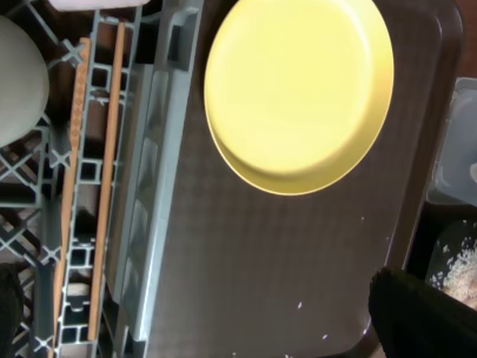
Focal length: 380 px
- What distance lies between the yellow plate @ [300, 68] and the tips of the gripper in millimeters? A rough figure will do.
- Approx. 273 mm
